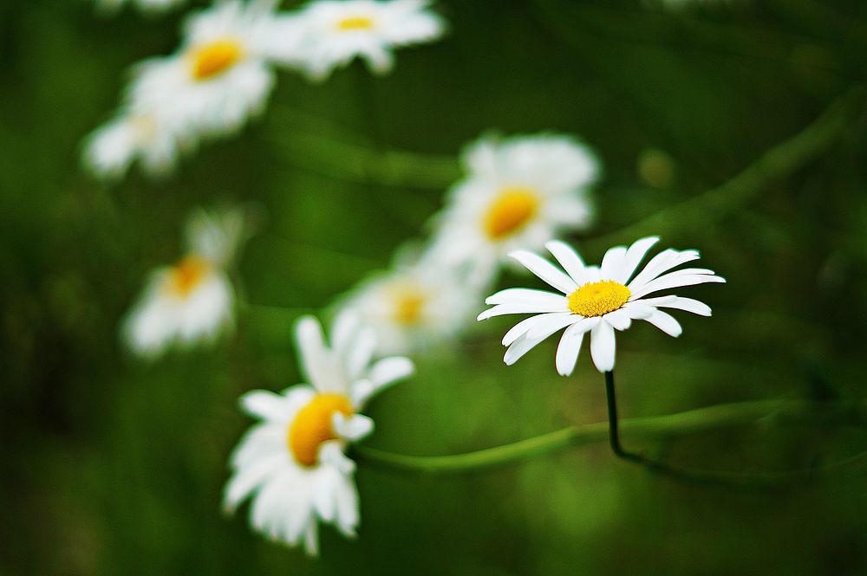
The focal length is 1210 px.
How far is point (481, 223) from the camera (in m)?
0.38
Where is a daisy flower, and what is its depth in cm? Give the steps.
Position in the image: (596, 299)
Endpoints: (480, 320), (721, 278)
Size in the image = √((721 - 480)² + (320 - 278)²) = 245 px
Real size ≈ 4.6 cm
Depth = focal length · real size / size in the image = 1210 · 4.6 / 245 = 22.7 cm
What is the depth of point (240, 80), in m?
0.38
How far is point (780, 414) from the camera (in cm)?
28.6
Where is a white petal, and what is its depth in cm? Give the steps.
Position in the image: (674, 282)
Endpoints: (630, 288), (724, 278)
Size in the image = √((724 - 630)² + (288 - 278)²) = 95 px
Real size ≈ 1.7 cm
Depth = focal length · real size / size in the image = 1210 · 1.7 / 95 = 21.7 cm
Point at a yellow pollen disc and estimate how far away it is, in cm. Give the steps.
Position in the image: (315, 426)
Endpoints: (295, 459), (337, 394)
Size in the image = √((337 - 295)² + (459 - 394)²) = 77 px
Real size ≈ 1.8 cm
Depth = focal length · real size / size in the image = 1210 · 1.8 / 77 = 28.3 cm
